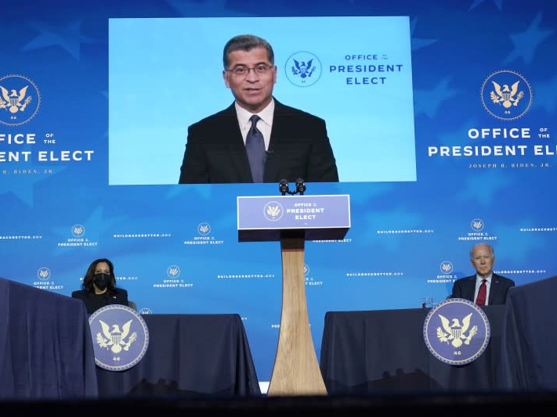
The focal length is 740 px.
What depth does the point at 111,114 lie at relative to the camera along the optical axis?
673cm

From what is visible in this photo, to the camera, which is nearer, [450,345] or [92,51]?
[450,345]

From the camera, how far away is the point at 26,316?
2.58 m

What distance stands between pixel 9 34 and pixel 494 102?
4.56 meters

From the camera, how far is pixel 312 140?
684 centimetres

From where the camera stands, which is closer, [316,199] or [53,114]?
[316,199]

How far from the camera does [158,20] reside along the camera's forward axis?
6832mm

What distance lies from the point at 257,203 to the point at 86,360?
1178mm

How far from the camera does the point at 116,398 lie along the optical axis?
0.70m

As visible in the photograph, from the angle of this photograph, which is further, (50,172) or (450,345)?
(50,172)

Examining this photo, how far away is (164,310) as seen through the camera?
21.4 feet

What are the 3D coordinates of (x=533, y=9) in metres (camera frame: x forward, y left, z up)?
(7.11, -2.41, 1.89)

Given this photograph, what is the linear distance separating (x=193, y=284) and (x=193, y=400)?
5.95 meters

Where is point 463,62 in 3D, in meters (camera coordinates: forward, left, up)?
(7.02, -1.73, 1.38)

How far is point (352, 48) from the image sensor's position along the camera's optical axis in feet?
22.6

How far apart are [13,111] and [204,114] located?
5.77 ft

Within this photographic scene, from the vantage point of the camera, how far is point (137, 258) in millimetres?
6601

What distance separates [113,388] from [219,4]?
4.06 metres

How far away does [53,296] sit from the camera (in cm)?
286

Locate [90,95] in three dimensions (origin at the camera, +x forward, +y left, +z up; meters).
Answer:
(6.76, 1.72, 1.04)

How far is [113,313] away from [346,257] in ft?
10.0
